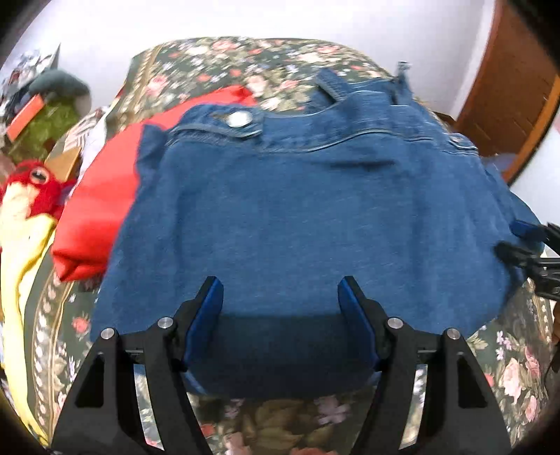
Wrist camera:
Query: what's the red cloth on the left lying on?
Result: the floral bedcover
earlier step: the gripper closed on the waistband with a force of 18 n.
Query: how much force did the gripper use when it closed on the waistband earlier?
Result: it used a force of 18 n.
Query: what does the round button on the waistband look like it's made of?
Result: it looks like it's made of shiny metal.
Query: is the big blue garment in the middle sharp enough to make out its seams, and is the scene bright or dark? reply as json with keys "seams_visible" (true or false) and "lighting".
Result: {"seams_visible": true, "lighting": "bright"}
Query: distance from the surface at x=216, y=268 to the floral bedcover at pixel x=273, y=60?
Result: 16.7 inches.
